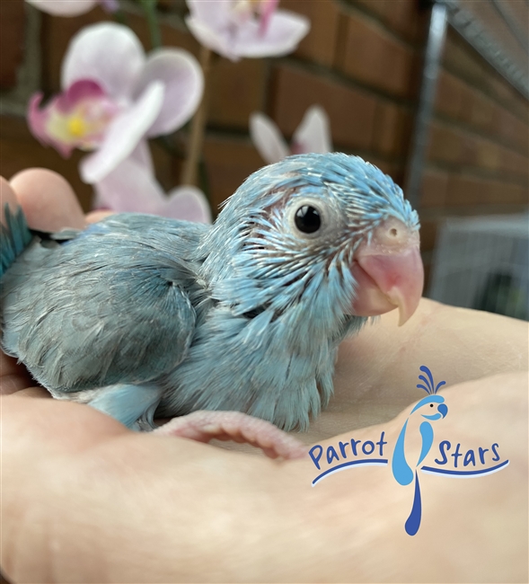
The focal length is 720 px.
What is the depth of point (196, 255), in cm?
22.9
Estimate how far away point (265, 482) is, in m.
0.165
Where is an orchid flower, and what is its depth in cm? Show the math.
Location: (116, 98)
Endpoints: (37, 137), (195, 58)
Span in pixels = √((195 − 37)² + (137 − 58)²) = 177 px
True span ≈ 7.0 cm
Depth = focal length × true span ÷ span in pixels = 720 × 7.0 ÷ 177 = 28.5 cm
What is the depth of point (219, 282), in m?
0.215
